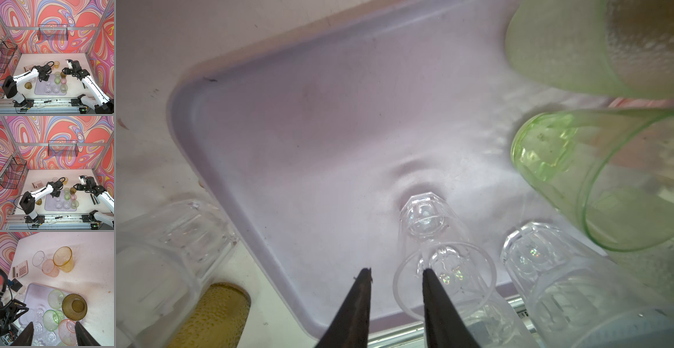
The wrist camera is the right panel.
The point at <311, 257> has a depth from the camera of 0.192 meters.
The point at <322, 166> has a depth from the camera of 0.161 meters.
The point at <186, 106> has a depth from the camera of 0.137 meters.
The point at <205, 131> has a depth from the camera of 0.146 meters.
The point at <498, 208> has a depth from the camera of 0.186 meters.
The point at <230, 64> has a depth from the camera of 0.135 meters.
